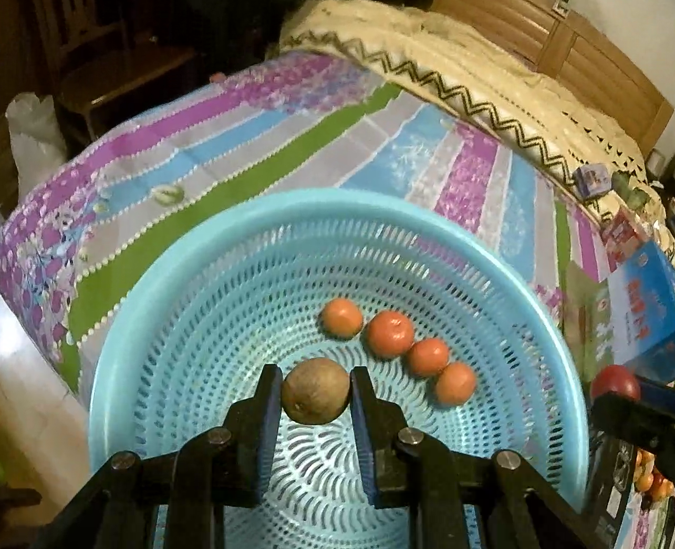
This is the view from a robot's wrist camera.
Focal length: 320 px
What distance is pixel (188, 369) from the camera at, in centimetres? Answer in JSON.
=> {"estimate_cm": 20.4}
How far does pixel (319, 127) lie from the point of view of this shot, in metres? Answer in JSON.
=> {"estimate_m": 0.475}
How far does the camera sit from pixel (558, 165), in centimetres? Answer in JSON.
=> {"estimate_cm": 62.6}
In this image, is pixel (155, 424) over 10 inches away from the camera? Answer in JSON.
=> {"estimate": false}
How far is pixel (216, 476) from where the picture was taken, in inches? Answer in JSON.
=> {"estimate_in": 2.5}
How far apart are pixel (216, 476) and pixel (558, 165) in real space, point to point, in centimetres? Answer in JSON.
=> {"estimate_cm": 86.7}
